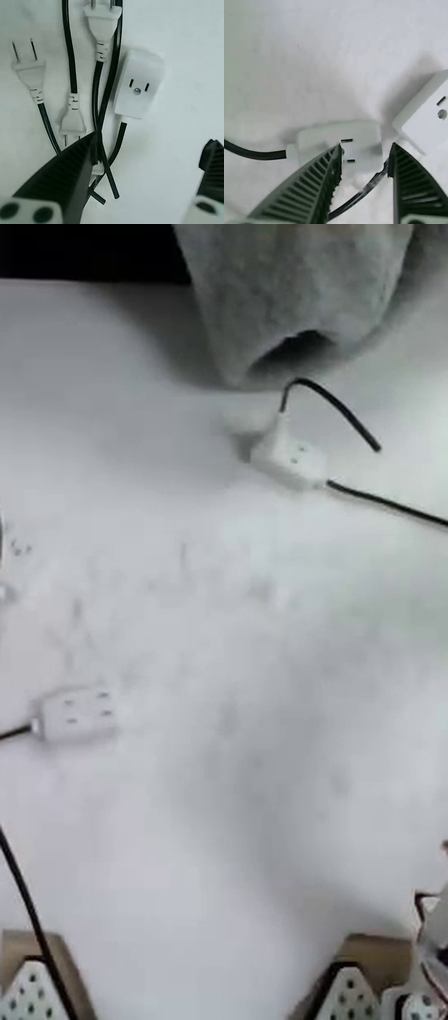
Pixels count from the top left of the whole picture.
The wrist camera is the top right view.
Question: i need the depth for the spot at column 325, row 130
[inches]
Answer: Depth: 5.0 in.

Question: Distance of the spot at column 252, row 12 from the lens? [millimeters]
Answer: Around 133 mm.

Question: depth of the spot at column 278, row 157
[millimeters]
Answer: 139 mm, roughly.

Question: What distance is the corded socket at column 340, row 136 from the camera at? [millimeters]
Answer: Looks like 124 mm.

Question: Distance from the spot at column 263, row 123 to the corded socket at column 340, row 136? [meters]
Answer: About 0.050 m, straight-line.

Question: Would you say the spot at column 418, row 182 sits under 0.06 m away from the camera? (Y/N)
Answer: N

